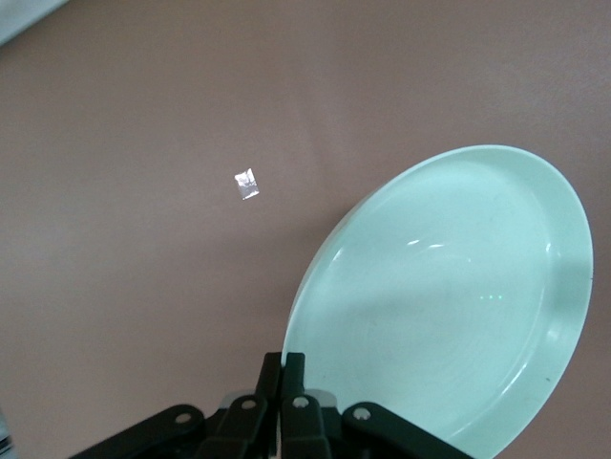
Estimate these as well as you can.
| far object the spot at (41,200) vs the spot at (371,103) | the spot at (41,200) |
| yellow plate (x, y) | not in this picture |
